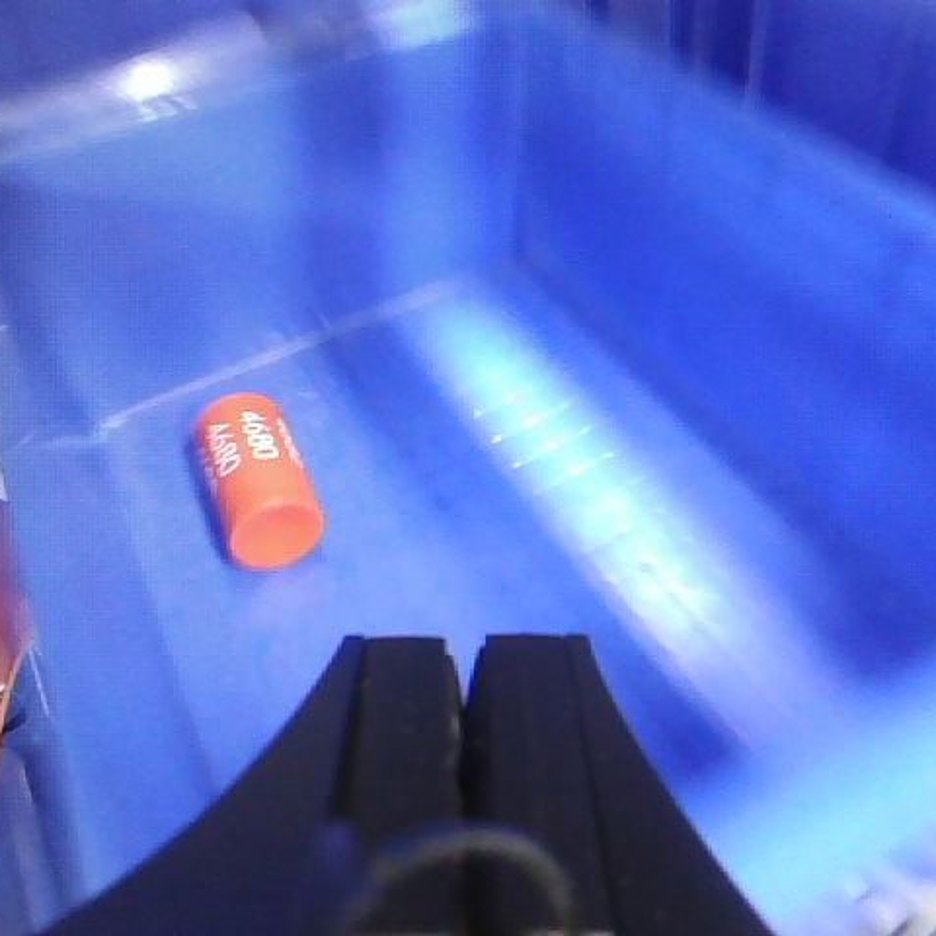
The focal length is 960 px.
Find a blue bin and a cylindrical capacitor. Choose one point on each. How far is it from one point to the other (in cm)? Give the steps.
Blue bin: at (654, 379), depth ≈ 50.8 cm
Cylindrical capacitor: at (256, 468), depth ≈ 45.8 cm
Gap across the image ≈ 20.5 cm
Depth gap = 50.8 - 45.8 = 5.0 cm
Distance = √(gap across the image² + depth gap²) = √(20.5² + 5.0²) = 21.1 cm
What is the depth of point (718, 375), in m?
0.473
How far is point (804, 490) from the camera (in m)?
0.442
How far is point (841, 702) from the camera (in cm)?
38.8
